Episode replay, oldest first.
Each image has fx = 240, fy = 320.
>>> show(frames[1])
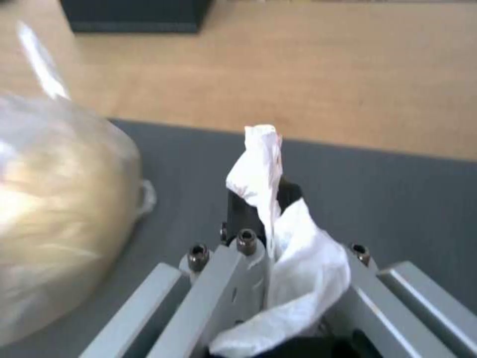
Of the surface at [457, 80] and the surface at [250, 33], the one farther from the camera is the surface at [250, 33].
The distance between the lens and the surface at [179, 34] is 32.9 cm.
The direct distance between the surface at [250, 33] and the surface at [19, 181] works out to 28.3 cm.
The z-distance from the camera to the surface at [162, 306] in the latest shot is 7.2 cm.
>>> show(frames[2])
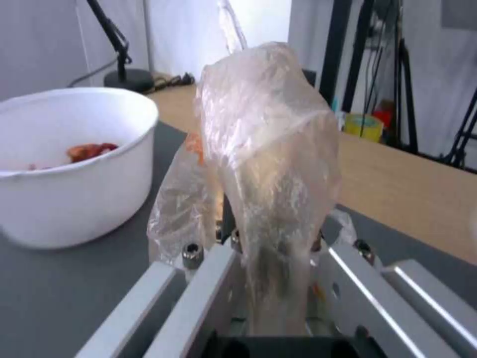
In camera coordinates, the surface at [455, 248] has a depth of 35.0 cm.
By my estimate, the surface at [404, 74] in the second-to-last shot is 25.9 cm from the camera.
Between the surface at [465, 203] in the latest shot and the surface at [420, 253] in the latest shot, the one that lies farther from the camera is the surface at [465, 203] in the latest shot.
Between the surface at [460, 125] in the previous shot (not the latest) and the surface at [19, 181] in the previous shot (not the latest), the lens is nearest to the surface at [19, 181] in the previous shot (not the latest).
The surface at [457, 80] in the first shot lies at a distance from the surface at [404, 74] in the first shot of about 5.2 cm.
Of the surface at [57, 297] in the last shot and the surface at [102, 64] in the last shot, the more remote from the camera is the surface at [102, 64] in the last shot.
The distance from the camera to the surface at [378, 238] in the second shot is 34.9 cm.
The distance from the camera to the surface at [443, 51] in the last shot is 210.6 cm.
